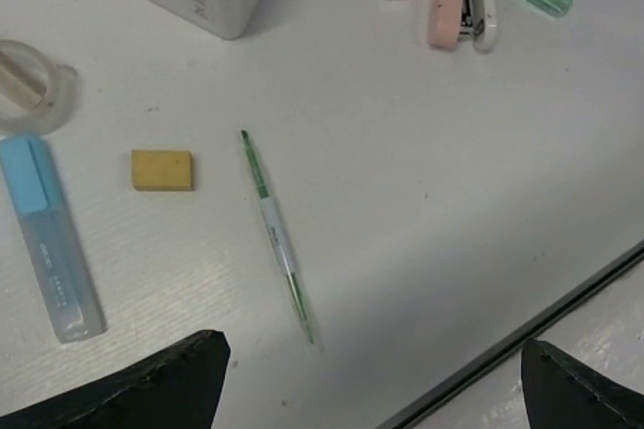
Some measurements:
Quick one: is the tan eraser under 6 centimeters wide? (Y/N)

Y

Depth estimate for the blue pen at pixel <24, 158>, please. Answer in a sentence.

The blue pen at pixel <24, 158> has a depth from the camera of 29.5 centimeters.

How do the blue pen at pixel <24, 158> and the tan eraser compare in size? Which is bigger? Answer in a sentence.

When the blue pen at pixel <24, 158> is compared to the tan eraser, the one with the greater longest dimension is the blue pen.

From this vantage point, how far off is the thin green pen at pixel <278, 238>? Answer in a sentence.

The camera is separated from the thin green pen at pixel <278, 238> by 33.9 centimeters.

